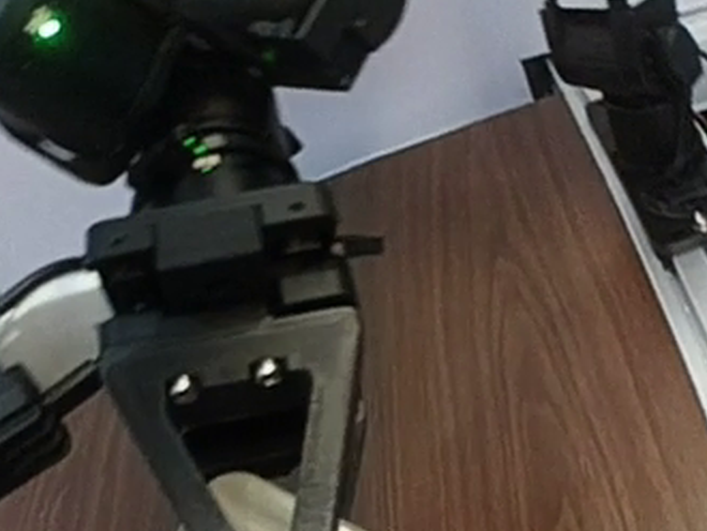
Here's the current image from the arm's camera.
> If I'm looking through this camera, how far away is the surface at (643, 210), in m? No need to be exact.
0.46 meters
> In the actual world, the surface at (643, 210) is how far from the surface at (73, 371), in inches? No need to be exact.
15 inches
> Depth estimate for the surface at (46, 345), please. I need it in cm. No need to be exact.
20 centimeters
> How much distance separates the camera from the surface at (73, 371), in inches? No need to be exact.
8 inches
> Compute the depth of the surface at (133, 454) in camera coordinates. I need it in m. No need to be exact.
0.52 meters
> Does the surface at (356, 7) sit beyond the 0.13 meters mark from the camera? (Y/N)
Y
